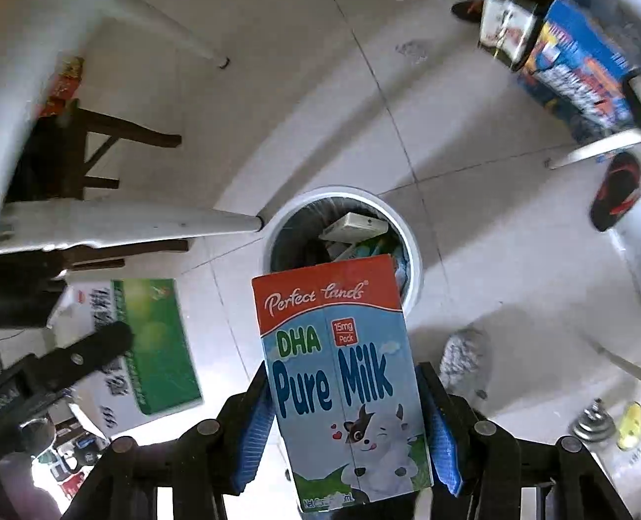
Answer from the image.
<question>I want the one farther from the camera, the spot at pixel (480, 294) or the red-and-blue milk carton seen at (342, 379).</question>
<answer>The spot at pixel (480, 294)</answer>
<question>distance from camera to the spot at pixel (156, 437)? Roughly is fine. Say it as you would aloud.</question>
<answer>One hundred six centimetres</answer>
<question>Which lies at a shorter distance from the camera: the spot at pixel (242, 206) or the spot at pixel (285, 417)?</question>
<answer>The spot at pixel (285, 417)</answer>
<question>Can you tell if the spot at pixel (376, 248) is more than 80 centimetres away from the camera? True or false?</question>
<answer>False</answer>
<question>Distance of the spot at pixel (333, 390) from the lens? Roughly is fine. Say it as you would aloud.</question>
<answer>Ten centimetres</answer>
